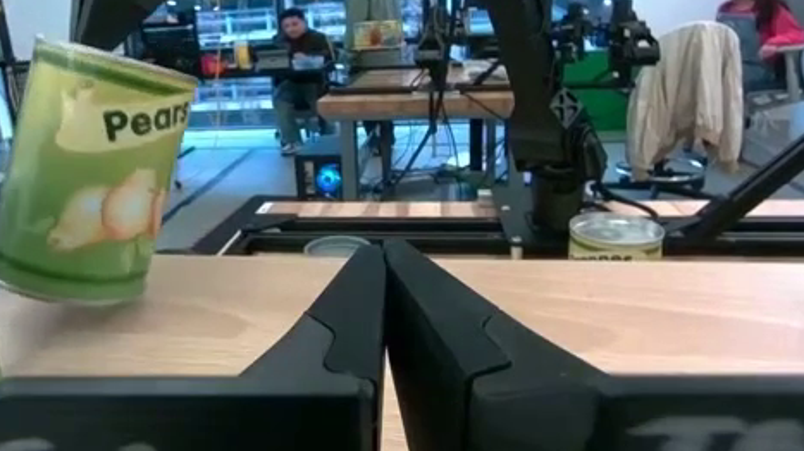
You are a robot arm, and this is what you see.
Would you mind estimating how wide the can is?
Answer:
6.0 cm
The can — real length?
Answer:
9.4 cm
